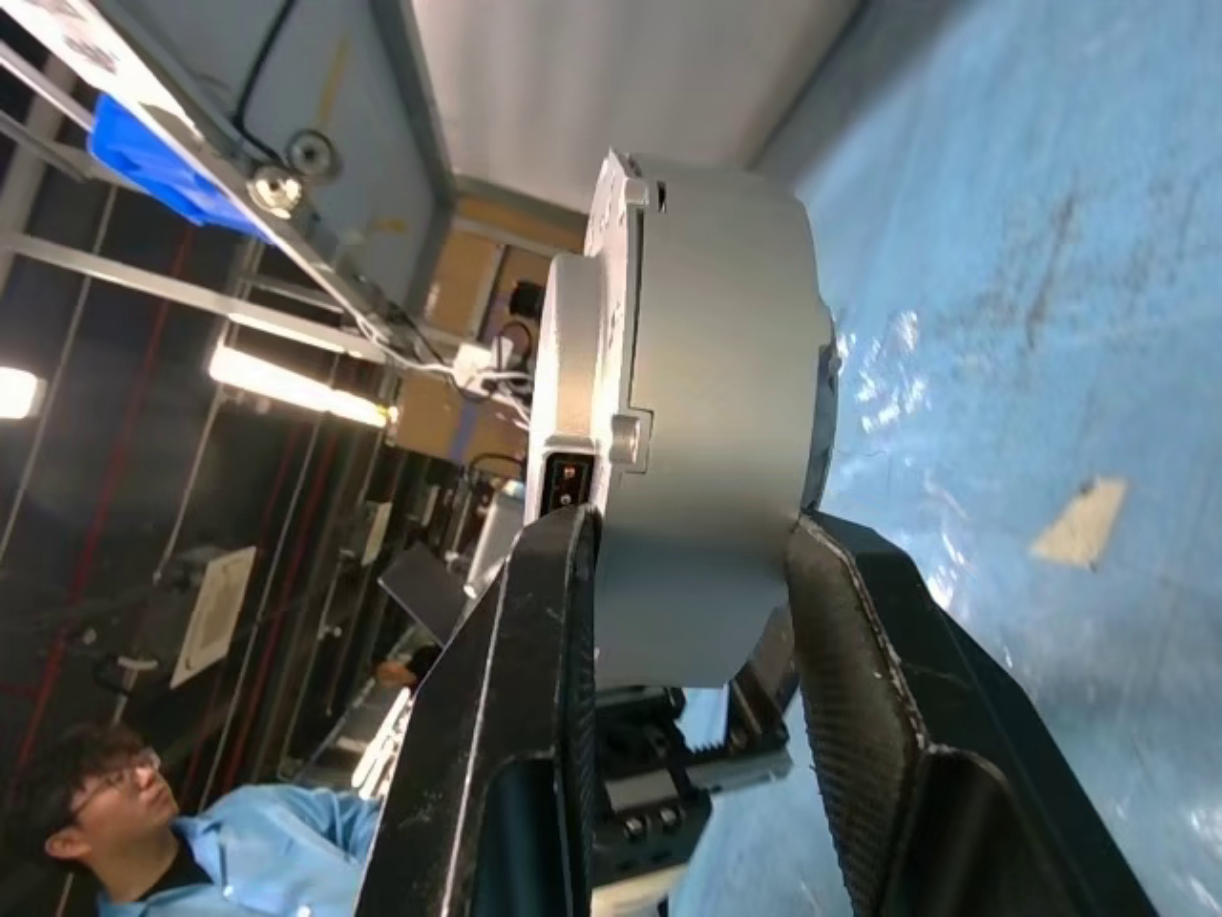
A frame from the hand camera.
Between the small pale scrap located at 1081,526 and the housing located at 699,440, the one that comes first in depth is the housing.
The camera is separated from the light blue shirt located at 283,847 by 111 centimetres.
